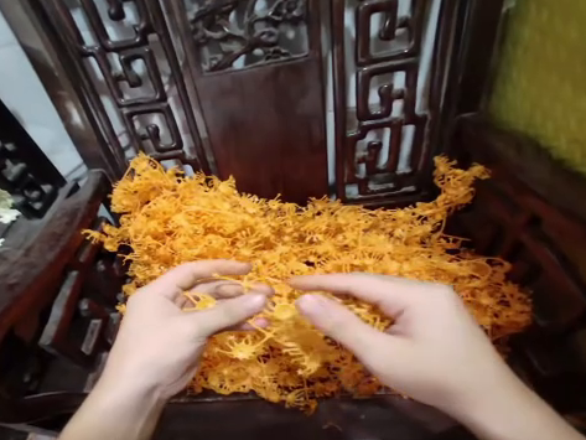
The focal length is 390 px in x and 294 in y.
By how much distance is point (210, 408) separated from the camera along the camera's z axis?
0.460 meters

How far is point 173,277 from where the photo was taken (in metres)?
0.264

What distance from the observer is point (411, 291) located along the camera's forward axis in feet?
0.701

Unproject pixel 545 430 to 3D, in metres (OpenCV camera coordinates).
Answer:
(0.127, 0.139, 0.187)

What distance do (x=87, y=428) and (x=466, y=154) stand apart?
2.126ft

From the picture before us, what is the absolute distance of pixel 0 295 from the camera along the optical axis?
35.8 cm

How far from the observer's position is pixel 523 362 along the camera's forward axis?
1.612 ft

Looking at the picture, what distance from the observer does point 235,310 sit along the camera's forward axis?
257 millimetres

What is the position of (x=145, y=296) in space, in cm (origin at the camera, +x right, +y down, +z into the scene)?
(-10.2, 6.8, 25.2)

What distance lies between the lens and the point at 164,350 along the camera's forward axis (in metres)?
0.217

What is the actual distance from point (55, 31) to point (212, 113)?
0.232m

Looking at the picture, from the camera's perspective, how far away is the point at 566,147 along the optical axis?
0.553m

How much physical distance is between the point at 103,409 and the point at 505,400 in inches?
8.96

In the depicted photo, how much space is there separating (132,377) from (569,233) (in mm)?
454

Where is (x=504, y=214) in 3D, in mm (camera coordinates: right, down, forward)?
(266, -2, 563)

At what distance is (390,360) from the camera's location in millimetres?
194
